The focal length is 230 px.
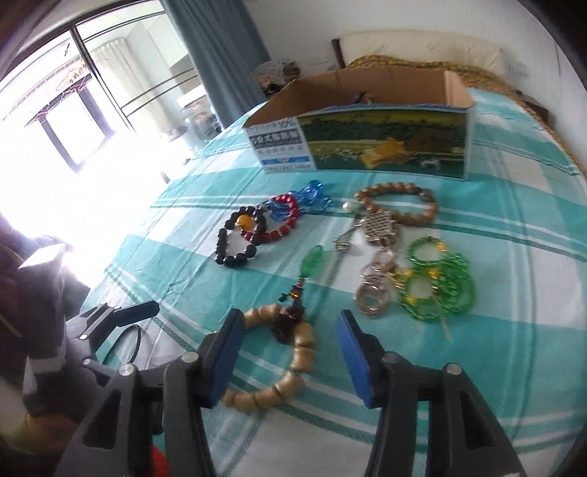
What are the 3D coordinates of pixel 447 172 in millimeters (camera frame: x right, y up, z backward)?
(171, 88, -189)

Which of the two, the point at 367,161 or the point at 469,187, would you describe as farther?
the point at 367,161

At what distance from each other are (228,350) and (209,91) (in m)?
1.953

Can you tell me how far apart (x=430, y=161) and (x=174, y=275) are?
0.323 metres

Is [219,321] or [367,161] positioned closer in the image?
[219,321]

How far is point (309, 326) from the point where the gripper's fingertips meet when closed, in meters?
0.027

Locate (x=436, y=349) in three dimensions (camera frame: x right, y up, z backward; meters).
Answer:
(0.095, -0.062, -0.114)

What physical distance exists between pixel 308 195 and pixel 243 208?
7.6 cm

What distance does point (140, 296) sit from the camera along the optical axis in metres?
0.254

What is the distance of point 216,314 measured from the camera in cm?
19.5

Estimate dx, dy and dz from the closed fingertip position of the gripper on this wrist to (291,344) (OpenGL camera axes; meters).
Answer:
(0.000, -0.029, -0.026)

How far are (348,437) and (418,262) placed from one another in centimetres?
13.0

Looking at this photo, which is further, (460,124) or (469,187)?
(469,187)

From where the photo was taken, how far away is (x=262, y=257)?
217 mm

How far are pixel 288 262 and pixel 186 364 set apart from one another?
142 millimetres

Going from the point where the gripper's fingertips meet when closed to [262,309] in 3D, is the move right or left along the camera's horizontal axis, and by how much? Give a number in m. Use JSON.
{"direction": "left", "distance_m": 0.022}

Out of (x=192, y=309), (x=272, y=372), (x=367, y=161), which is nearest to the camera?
(x=272, y=372)

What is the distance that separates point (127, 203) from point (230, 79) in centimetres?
166.7

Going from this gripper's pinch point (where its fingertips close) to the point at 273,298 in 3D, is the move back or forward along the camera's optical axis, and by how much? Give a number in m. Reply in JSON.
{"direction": "forward", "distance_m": 0.056}

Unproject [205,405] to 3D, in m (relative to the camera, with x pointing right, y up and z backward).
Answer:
(-0.030, -0.054, -0.063)

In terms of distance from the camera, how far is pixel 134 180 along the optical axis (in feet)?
6.896

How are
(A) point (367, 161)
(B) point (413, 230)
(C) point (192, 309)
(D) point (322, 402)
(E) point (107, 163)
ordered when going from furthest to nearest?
(E) point (107, 163)
(A) point (367, 161)
(C) point (192, 309)
(B) point (413, 230)
(D) point (322, 402)

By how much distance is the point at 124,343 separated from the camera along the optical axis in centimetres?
21.1

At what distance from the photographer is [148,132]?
222.4 centimetres

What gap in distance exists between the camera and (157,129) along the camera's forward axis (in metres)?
2.319

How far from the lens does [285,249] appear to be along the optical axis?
21.4cm

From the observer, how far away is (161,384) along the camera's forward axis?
6.4cm
